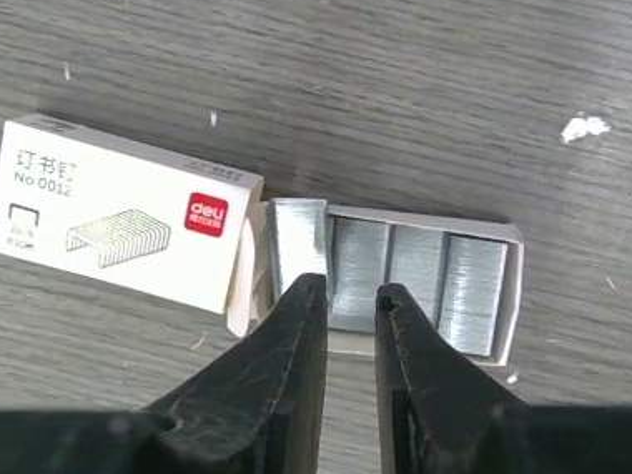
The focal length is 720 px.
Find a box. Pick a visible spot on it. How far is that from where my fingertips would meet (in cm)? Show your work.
Where the fingertips would meet: at (348, 298), depth ≈ 14.9 cm
Box: at (127, 213), depth ≈ 15.3 cm
Forward = object depth − fingertip depth = 15.3 − 14.9 = 0.4 cm
Right of the fingertips ≈ -4.7 cm
Down from the fingertips ≈ -1.7 cm
Straight-line distance = √(forward² + right² + down²) = √(0.4² + (-4.7)² + (-1.7)²) = 5.0 cm
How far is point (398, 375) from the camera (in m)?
0.095
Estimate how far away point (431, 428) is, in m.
0.075
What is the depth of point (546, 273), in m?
0.168
